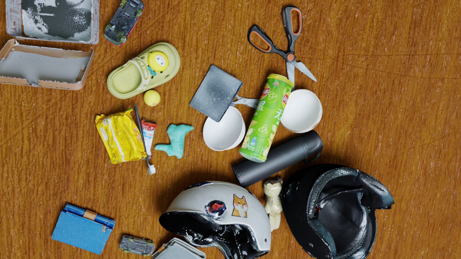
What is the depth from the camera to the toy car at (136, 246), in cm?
87.9
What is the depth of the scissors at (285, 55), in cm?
85.9
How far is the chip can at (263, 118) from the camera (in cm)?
83.3
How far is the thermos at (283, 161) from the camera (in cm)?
88.3
